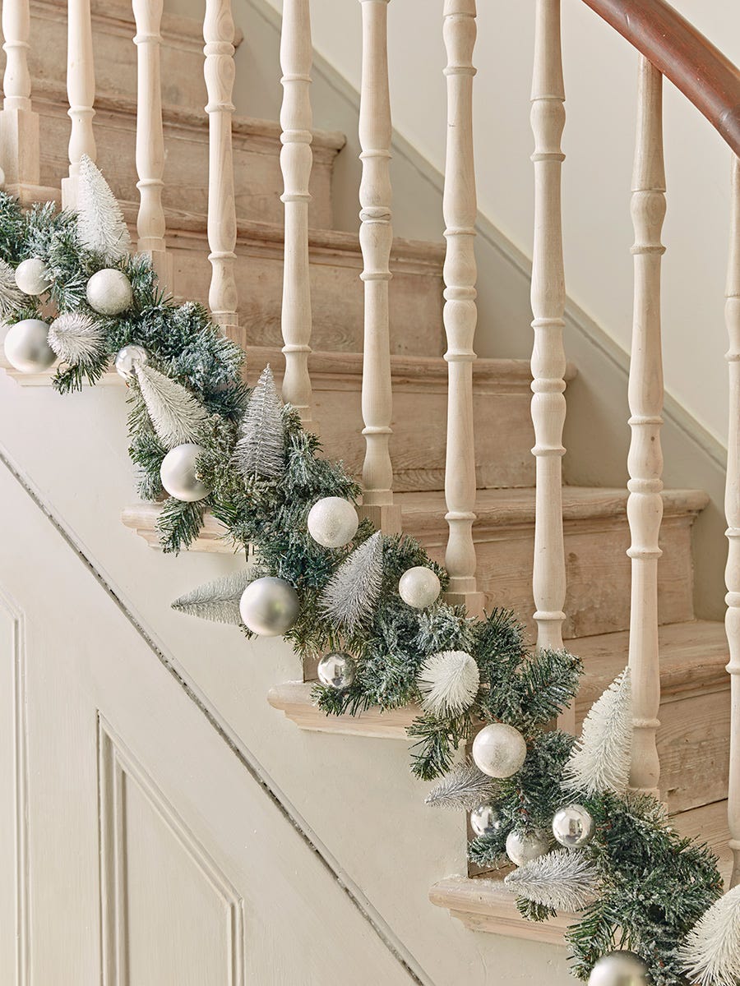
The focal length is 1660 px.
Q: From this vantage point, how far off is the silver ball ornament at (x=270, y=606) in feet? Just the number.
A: 5.7
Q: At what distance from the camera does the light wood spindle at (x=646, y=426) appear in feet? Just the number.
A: 5.4
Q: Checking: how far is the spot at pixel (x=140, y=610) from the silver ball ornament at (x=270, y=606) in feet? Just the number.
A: 1.0
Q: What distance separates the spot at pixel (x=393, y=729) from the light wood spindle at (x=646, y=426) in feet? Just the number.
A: 1.4
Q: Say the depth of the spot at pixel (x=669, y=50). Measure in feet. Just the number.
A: 5.3
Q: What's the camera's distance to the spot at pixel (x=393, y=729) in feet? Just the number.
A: 5.7
